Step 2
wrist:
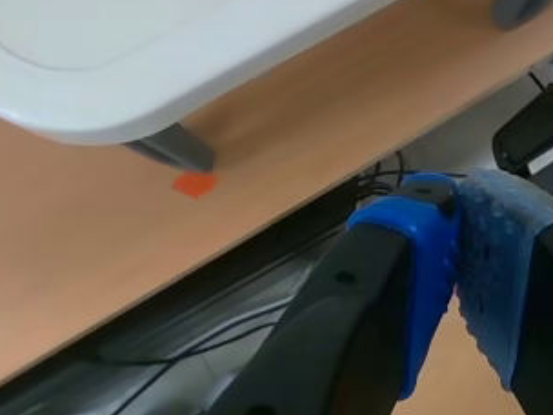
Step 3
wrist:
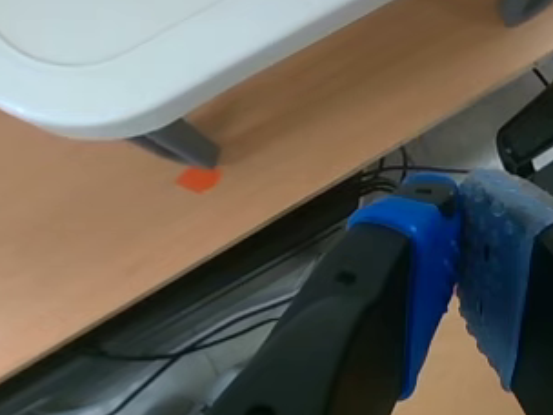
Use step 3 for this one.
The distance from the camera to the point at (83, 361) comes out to 0.66m.
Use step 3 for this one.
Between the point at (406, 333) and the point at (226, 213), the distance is 0.38m.
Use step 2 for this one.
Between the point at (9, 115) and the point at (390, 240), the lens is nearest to the point at (390, 240).
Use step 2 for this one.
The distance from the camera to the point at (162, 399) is 1.24m.
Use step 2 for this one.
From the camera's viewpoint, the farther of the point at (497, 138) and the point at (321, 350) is the point at (497, 138).
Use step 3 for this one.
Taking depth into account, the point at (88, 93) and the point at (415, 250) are 0.19m apart.
